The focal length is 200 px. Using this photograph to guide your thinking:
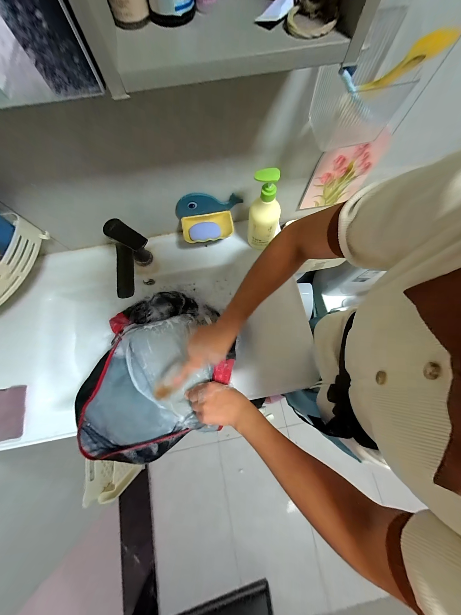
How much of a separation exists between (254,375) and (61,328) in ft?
1.769

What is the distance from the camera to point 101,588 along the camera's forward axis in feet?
3.631

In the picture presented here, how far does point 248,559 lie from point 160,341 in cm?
133.5

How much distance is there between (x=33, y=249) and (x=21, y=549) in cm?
114.4

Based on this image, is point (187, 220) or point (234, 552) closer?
point (187, 220)

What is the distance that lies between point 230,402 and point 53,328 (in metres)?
0.527

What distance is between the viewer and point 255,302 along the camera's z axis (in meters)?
0.369

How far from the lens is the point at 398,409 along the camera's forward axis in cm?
19.4

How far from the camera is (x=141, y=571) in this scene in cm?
105.4

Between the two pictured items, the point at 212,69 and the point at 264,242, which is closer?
the point at 212,69

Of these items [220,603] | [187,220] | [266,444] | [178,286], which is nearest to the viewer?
[266,444]

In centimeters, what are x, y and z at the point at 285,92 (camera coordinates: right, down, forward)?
(8.5, -33.5, 31.1)

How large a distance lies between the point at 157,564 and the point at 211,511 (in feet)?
1.010

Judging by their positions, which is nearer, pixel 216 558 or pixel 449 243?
pixel 449 243

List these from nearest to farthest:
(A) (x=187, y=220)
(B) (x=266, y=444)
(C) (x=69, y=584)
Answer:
(B) (x=266, y=444), (A) (x=187, y=220), (C) (x=69, y=584)

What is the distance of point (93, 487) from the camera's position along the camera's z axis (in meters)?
0.747

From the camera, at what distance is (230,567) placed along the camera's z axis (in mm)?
1006

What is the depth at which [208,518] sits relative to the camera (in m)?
1.085

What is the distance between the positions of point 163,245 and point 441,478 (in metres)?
0.616

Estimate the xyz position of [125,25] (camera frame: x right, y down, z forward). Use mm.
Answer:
(-103, -277, 196)

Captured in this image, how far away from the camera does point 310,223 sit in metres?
0.327

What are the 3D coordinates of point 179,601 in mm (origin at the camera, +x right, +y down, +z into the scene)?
(-242, 1392, 945)

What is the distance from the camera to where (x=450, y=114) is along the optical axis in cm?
39.2
